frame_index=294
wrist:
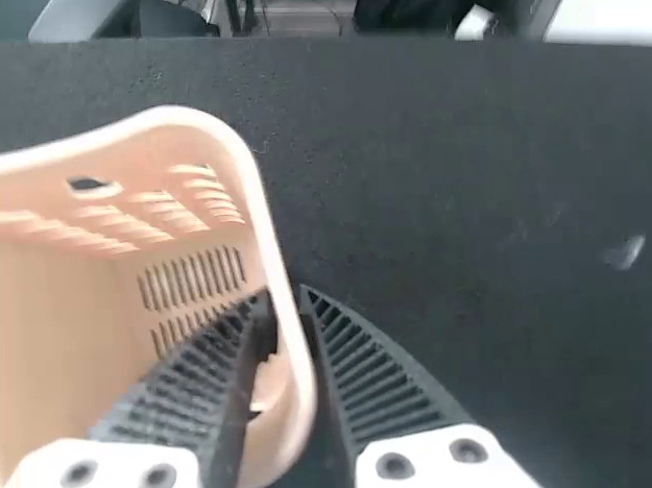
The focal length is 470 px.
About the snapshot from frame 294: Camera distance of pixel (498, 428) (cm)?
Its depth is about 22.4 centimetres.

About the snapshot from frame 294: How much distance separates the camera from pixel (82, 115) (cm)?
It's about 31.8 centimetres away.

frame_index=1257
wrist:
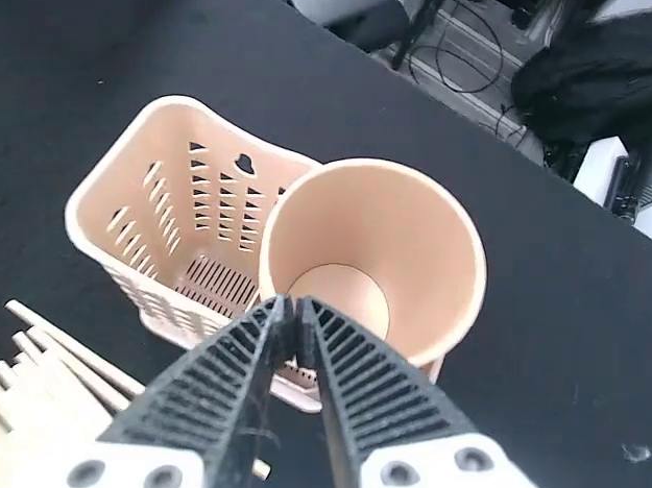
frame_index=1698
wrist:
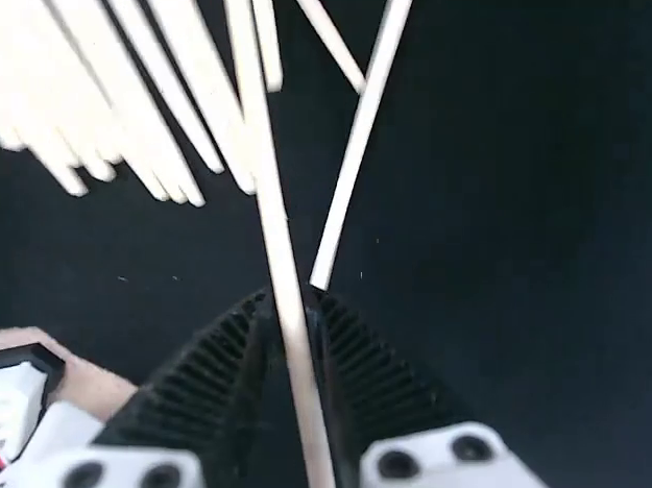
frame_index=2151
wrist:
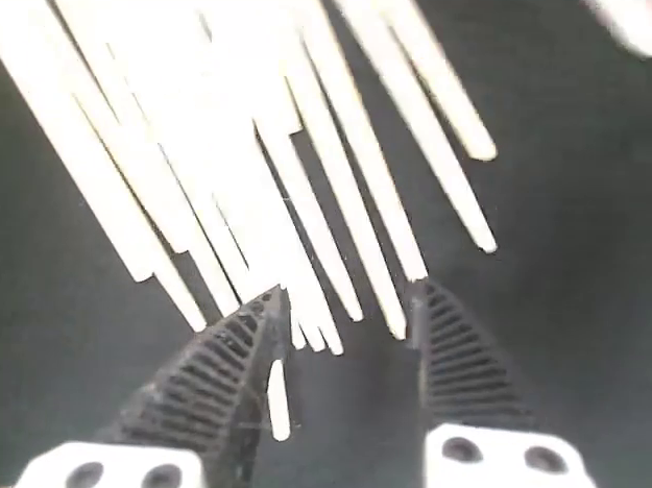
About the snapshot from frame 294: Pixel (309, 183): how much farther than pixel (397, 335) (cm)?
4.0 centimetres farther.

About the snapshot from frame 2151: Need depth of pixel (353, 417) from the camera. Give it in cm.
Close to 17.1 centimetres.

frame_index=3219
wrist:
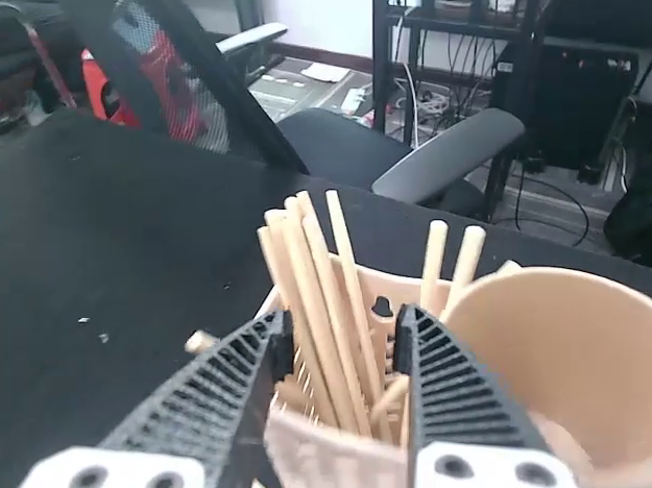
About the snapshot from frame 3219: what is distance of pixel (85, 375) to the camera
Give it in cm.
I'd say 35.1 centimetres.

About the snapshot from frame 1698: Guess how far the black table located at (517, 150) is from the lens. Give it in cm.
The camera is 17.5 centimetres from the black table located at (517, 150).

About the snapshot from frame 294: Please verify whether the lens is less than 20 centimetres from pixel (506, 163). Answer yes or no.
No

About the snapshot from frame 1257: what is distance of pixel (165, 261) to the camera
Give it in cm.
29.0 centimetres from the camera.

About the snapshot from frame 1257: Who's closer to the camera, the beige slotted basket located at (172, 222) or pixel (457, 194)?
the beige slotted basket located at (172, 222)

